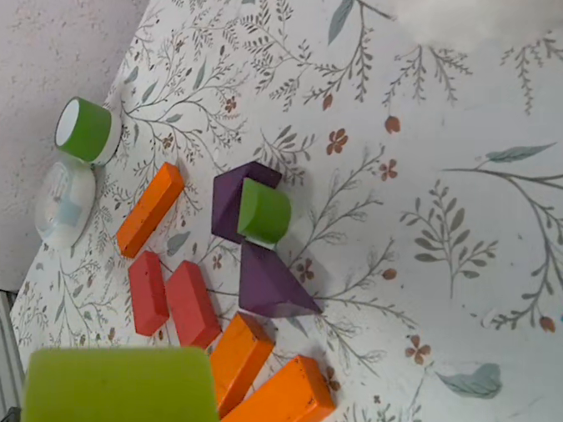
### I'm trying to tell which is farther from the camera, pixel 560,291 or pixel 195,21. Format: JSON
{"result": "pixel 195,21"}

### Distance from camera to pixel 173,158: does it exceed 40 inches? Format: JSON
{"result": false}

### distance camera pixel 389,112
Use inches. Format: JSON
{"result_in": 14.2}

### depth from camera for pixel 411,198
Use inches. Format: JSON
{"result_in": 13.2}

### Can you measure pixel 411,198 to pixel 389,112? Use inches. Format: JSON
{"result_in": 2.2}

